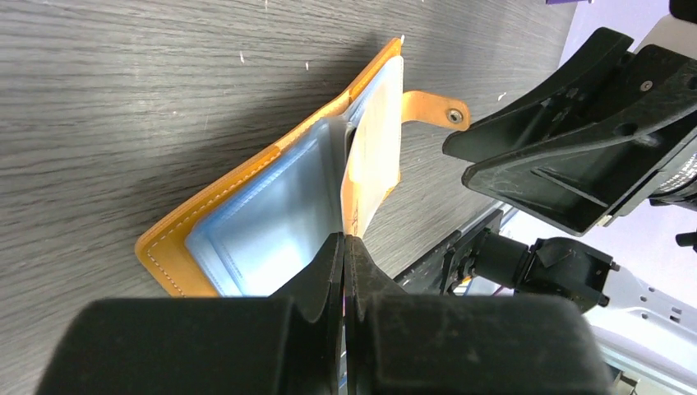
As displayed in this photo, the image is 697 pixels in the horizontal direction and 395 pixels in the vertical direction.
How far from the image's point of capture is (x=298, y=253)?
15.4 centimetres

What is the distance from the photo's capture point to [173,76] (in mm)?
116

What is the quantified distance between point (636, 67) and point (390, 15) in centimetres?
14.6

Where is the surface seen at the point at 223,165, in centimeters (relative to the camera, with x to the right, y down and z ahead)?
(-5.0, -1.3, 14.1)

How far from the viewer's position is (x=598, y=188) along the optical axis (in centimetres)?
20.2

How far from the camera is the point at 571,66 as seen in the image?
0.219 m

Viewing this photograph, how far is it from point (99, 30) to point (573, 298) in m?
0.451

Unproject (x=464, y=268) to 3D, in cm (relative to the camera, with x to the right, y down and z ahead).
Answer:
(14.5, 8.8, 44.3)

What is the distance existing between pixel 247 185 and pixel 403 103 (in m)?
0.130

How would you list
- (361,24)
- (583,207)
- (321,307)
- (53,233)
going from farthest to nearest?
(583,207), (361,24), (53,233), (321,307)

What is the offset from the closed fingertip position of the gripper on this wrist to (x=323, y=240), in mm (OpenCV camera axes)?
(-8, 1, 12)

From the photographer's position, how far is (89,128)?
10.2 cm

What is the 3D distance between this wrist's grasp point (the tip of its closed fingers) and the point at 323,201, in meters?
0.019

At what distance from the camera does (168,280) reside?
119 millimetres

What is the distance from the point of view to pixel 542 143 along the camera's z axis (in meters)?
0.191

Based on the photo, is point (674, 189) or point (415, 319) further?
point (674, 189)

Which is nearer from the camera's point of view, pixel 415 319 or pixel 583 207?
pixel 415 319

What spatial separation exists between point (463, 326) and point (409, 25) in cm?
21.6

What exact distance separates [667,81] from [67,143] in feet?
0.828

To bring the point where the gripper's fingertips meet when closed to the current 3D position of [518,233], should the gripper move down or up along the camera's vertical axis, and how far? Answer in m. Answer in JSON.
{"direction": "down", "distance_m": 0.051}

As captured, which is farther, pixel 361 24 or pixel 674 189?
pixel 674 189

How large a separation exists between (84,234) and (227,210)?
43 millimetres

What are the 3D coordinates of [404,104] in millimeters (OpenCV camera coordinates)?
(35, -58, 221)

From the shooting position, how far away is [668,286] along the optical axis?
600 mm

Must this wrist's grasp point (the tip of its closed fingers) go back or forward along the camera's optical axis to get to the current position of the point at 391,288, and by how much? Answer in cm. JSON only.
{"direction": "back", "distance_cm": 6.1}

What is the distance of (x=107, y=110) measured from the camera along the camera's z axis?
104 millimetres

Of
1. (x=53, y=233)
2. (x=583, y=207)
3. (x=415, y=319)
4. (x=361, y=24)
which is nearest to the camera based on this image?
(x=415, y=319)
